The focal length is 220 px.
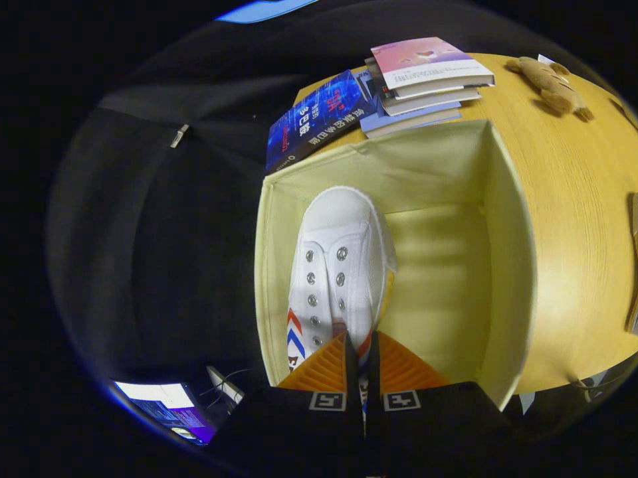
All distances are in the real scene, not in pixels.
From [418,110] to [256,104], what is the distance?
682 millimetres

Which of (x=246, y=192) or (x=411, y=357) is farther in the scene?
(x=246, y=192)

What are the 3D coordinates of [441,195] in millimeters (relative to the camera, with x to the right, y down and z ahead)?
(132, -57, 208)

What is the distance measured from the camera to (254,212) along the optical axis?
83.3 cm

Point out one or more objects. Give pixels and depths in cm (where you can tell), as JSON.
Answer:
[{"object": "light wooden table", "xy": [571, 199]}, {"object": "white canvas shoe", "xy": [337, 265]}, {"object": "brown plush toy", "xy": [551, 83]}, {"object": "lit screen", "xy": [166, 405]}, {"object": "open pale yellow storage box", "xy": [505, 265]}, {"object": "blue book", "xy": [316, 119], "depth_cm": 34.8}]

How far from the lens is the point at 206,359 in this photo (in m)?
0.602

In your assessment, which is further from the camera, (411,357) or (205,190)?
(205,190)

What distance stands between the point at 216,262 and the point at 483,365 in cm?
79.9

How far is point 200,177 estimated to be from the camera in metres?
0.700

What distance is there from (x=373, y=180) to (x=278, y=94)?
748 millimetres

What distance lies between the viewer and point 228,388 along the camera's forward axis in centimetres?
53.2

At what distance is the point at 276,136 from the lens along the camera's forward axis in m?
0.455

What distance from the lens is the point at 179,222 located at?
0.645 meters

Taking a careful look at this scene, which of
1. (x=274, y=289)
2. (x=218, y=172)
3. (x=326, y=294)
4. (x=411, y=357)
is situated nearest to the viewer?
(x=411, y=357)

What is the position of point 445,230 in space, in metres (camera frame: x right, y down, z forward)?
(0.157, -0.013, 0.240)

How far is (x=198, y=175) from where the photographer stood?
69.4 cm

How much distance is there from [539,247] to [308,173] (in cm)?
28.4

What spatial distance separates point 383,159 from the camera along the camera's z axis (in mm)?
154
